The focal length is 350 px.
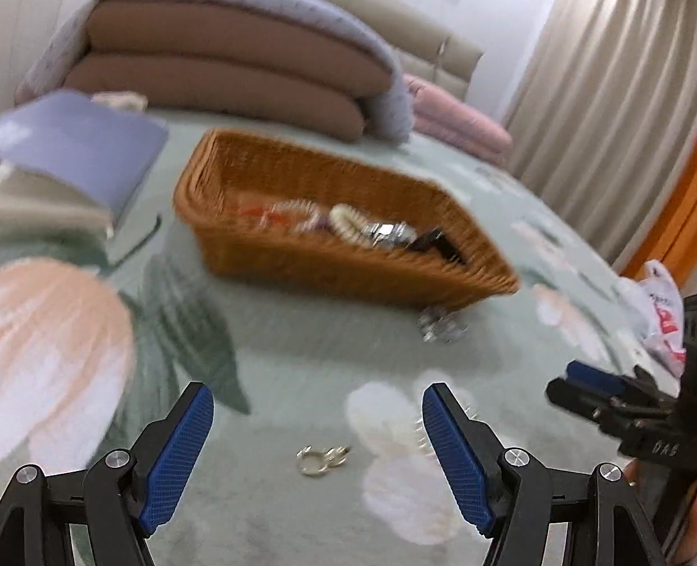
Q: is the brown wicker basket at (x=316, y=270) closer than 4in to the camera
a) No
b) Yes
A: a
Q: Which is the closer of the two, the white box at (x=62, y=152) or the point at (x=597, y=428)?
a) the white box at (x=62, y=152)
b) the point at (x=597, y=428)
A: a
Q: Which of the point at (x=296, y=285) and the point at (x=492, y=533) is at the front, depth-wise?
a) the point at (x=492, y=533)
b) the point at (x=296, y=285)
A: a
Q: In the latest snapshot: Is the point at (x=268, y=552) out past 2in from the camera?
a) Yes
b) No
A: a
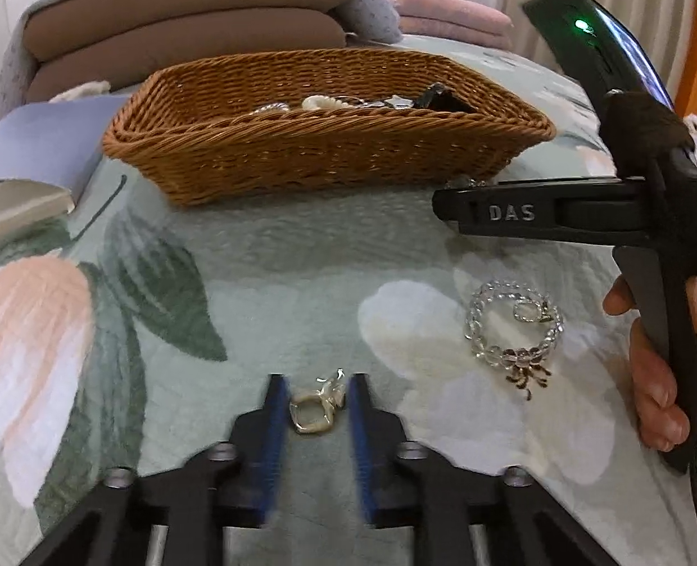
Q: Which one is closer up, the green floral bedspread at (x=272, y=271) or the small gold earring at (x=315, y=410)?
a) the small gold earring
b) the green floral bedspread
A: a
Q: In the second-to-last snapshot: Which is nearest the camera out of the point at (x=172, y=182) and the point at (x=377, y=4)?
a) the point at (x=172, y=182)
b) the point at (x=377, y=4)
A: a
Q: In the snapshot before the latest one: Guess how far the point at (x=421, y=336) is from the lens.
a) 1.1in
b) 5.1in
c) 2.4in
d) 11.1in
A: d
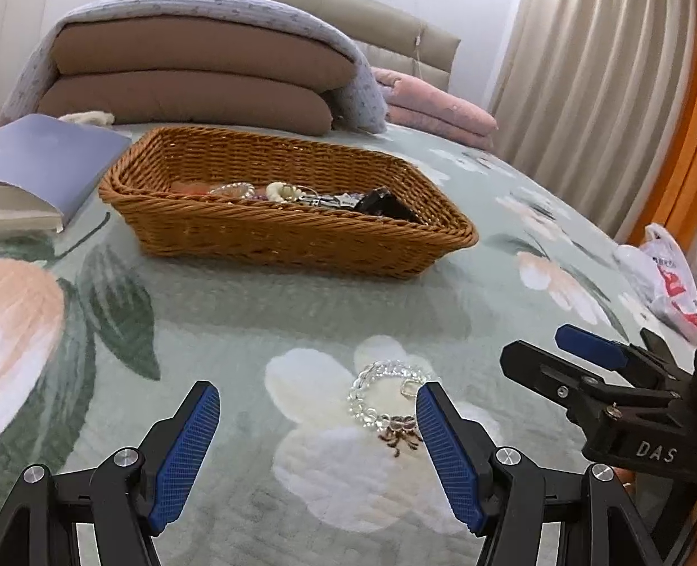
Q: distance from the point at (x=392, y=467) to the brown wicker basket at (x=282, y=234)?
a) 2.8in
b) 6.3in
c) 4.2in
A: b
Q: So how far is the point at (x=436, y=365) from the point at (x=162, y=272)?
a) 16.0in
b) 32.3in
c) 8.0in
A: c
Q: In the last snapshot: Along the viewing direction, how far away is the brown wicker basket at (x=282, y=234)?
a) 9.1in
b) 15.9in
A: a
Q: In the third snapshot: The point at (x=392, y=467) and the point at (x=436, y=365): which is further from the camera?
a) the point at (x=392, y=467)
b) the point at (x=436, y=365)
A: b
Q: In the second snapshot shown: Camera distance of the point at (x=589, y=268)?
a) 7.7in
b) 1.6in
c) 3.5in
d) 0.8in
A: a
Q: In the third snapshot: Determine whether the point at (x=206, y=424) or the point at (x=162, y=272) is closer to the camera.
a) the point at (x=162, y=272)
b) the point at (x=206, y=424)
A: b
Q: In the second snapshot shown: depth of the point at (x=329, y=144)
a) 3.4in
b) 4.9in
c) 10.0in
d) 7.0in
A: d
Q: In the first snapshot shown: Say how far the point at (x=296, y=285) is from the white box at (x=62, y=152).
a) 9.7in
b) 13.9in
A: a
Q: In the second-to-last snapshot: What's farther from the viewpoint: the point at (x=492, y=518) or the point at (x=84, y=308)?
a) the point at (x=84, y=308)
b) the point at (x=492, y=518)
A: a
